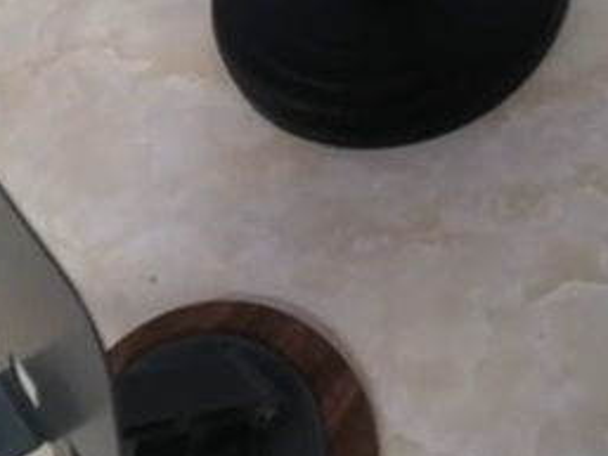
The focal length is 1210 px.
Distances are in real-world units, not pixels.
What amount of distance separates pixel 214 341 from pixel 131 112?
0.09 meters

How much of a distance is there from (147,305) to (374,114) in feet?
0.29

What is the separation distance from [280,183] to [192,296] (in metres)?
0.04

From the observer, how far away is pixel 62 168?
0.39 metres

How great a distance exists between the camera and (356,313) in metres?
0.34

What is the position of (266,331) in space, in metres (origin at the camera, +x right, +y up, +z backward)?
(-0.010, -0.029, -0.336)

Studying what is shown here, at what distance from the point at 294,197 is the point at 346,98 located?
3.3cm

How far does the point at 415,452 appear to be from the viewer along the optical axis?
31.7 cm

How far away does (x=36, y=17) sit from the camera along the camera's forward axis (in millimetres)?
417

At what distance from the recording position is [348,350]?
33.4 cm

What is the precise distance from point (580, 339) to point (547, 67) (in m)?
0.08

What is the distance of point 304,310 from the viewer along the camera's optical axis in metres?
0.34

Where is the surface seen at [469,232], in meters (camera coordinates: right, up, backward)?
(0.046, -0.001, -0.337)

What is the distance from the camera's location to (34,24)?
1.367 ft

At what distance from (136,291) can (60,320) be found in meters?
0.15

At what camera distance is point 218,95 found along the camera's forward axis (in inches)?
14.98

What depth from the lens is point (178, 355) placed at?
1.101 feet

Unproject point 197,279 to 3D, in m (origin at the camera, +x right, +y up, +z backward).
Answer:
(-0.031, -0.015, -0.356)
